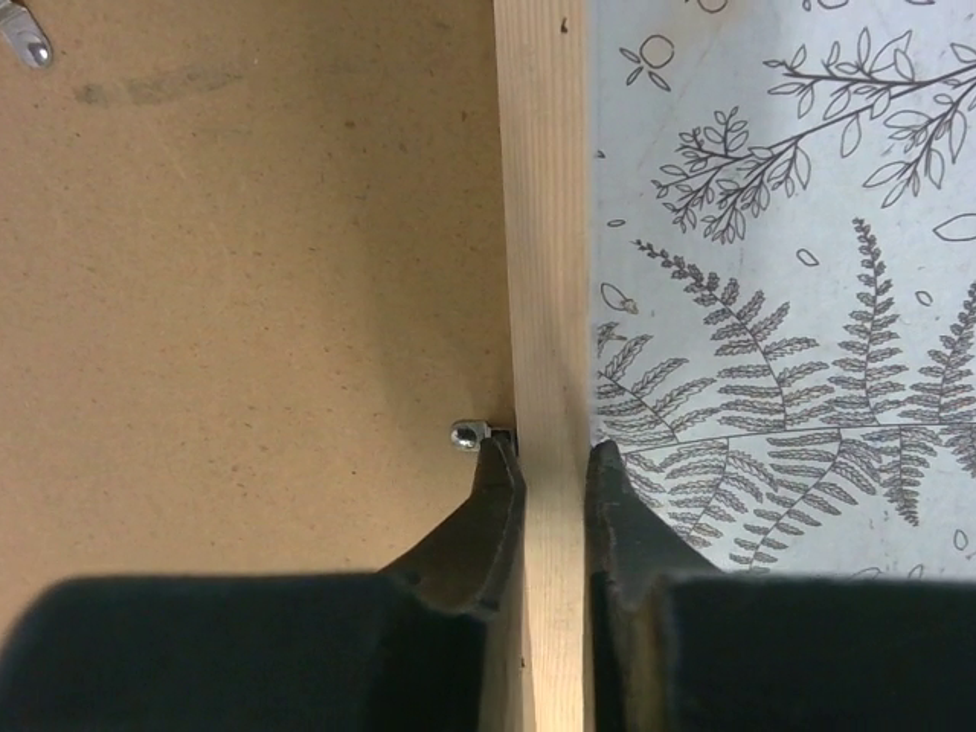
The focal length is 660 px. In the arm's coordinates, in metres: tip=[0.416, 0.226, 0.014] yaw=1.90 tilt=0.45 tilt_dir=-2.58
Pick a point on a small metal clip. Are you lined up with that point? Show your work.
Small metal clip: pixel (35, 60)
Where the gripper would land: (560, 443)
Gap right in the image ≈ -0.098 m
Gap up in the image ≈ 0.082 m
Image right, in the arm's axes = (cos(yaw), sin(yaw)) = (cos(1.90), sin(1.90)) = (-0.323, 0.946)
Image up, in the arm's axes = (-sin(yaw), cos(yaw)) = (-0.946, -0.323)
Move = gap right * image right + gap up * image up = -0.098 * (-0.323, 0.946) + 0.082 * (-0.946, -0.323) = (-0.046, -0.119) m
New position = tip + move = (0.416, 0.226) + (-0.046, -0.119) = (0.370, 0.107) m
Length of the move = sqrt((-0.046)^2 + (-0.119)^2) = 0.128 m
Lined up (within 0.02 m)? 0.128 >= 0.02, so no
